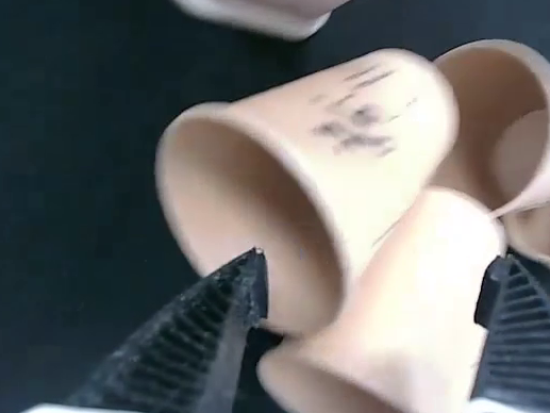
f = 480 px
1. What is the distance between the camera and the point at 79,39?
Roughly 15.6 centimeters.
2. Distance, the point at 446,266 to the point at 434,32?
Roughly 15.7 centimeters.
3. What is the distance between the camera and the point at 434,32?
It's 25.6 centimeters away.
